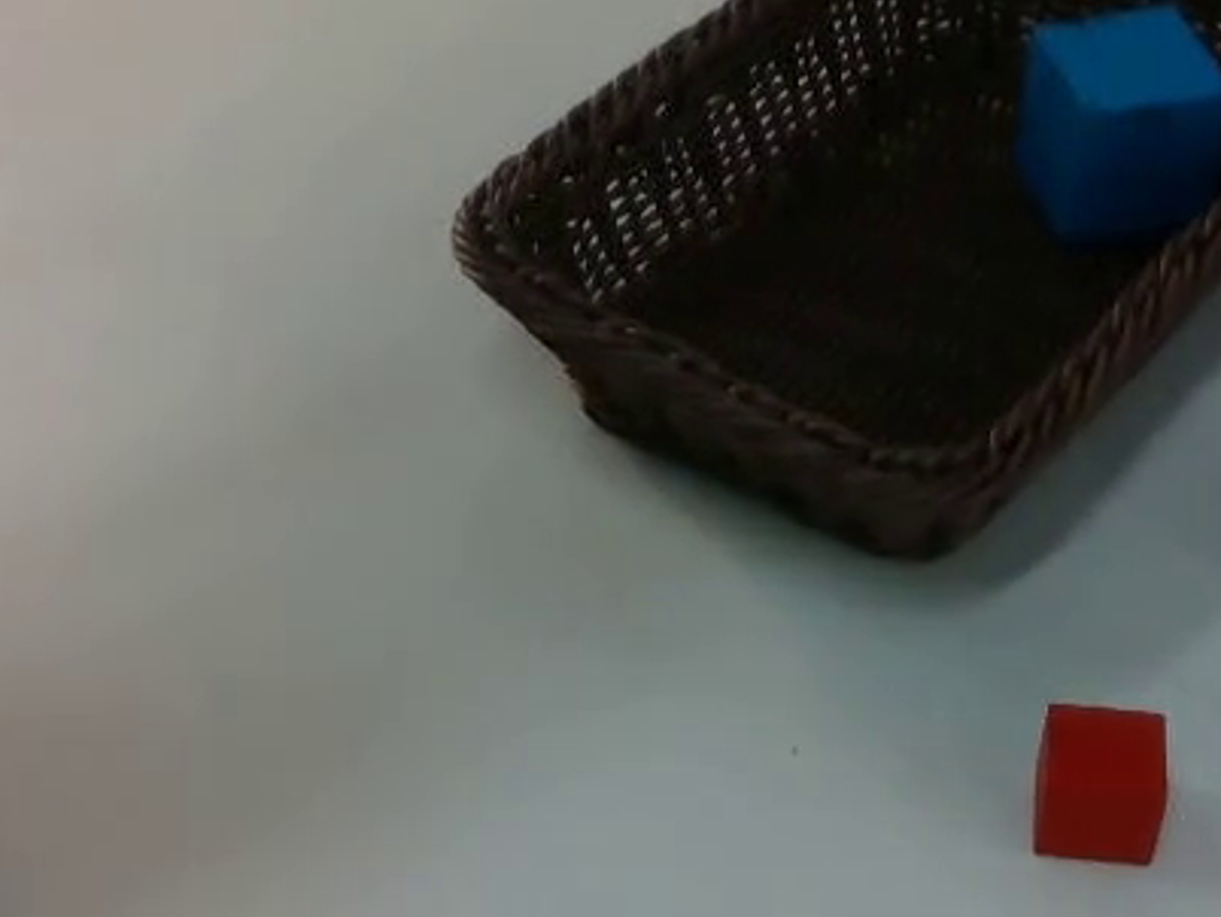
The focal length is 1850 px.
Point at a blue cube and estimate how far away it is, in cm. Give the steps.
Pixel: (1125, 113)
Opposite edges: (1126, 10), (1126, 241)
Size in the image = 241 - 10 = 231 px
Real size ≈ 7.3 cm
Depth = focal length × real size / size in the image = 1850 × 7.3 / 231 = 58.5 cm
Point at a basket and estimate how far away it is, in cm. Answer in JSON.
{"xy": [754, 417], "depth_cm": 48.4}
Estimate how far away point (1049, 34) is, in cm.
60.2
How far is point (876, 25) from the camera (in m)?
0.655
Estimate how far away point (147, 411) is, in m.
0.589
